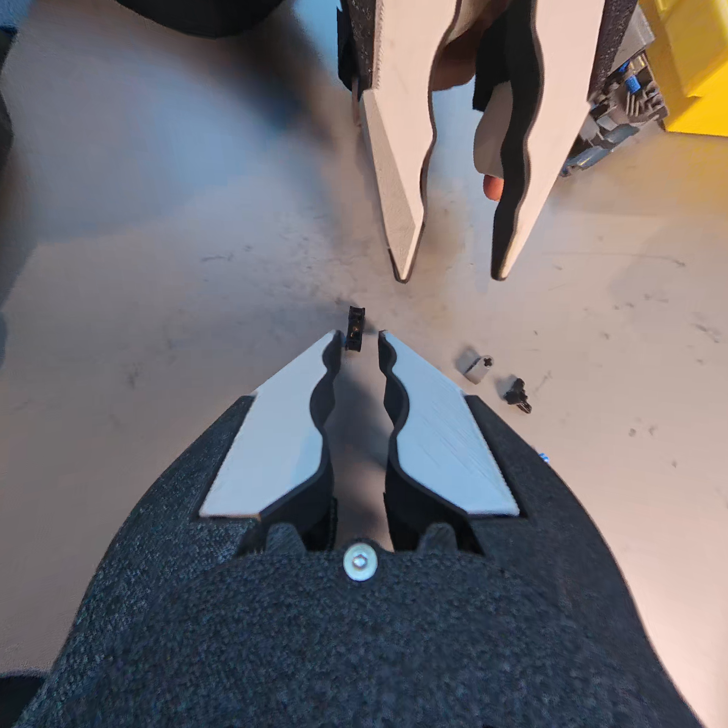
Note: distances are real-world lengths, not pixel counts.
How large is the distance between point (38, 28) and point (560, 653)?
34.0 cm

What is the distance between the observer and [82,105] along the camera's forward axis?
0.549 feet

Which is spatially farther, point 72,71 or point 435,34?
point 72,71

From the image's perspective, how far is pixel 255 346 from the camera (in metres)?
0.152

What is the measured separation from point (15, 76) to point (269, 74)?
135 mm

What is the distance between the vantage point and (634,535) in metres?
0.154

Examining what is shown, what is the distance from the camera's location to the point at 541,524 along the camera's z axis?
0.061 meters

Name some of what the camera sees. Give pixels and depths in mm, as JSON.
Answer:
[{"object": "grey table", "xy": [157, 275], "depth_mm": 153}, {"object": "yellow bin", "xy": [693, 59], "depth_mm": 178}, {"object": "grey-blue assembly", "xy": [618, 106], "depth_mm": 196}]

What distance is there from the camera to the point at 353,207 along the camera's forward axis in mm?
174

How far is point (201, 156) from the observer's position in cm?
16.9

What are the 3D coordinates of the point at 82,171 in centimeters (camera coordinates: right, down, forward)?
(-14.7, -10.0, 16.0)

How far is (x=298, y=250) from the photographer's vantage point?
16.5cm

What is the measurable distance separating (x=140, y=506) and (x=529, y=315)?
0.186 m

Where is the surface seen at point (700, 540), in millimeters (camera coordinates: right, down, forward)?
(173, 91, 157)

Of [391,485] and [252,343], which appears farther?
[252,343]

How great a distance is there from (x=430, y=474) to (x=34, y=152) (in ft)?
0.810

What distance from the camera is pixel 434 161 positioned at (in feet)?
0.612

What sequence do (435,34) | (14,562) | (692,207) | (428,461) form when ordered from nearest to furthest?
(428,461) < (435,34) < (14,562) < (692,207)
